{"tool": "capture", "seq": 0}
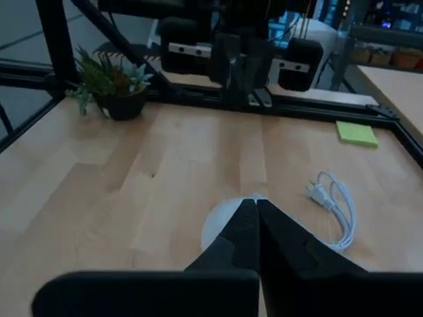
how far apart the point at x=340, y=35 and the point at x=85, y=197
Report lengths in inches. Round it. Approx. 100 inches
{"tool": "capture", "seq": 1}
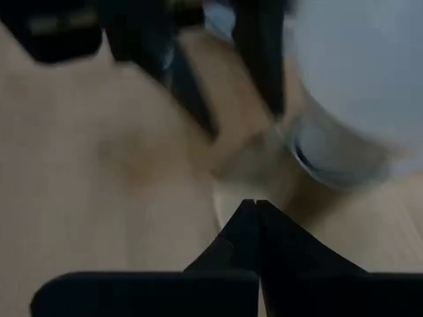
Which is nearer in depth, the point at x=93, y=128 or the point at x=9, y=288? The point at x=9, y=288
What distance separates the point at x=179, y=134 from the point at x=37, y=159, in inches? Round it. Approx. 4 inches
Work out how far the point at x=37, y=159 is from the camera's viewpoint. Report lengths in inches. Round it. Approx. 8 inches
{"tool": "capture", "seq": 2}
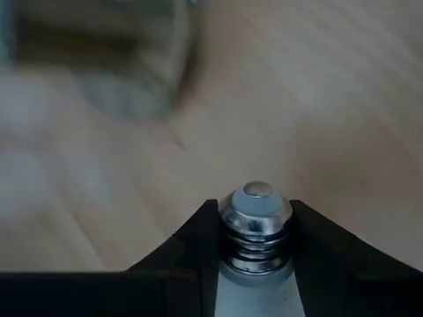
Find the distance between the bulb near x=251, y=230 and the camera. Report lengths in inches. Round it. Approx. 3 inches
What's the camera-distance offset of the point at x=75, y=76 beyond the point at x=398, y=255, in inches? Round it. Approx. 4 inches
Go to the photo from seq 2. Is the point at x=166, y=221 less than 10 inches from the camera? Yes
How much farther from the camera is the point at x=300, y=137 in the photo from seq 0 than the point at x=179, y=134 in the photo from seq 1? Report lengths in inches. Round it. 14 inches
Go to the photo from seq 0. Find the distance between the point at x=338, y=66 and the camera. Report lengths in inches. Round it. Approx. 92 inches
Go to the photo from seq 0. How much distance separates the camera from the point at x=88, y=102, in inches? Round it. Approx. 25 inches
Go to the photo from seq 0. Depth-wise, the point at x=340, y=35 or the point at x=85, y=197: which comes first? The point at x=85, y=197
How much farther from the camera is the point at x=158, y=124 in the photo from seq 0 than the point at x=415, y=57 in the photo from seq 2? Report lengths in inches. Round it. 18 inches
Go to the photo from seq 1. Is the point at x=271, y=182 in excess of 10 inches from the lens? No
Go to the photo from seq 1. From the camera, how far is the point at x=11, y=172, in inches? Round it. Approx. 8 inches
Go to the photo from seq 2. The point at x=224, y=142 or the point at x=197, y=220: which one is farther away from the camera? The point at x=224, y=142
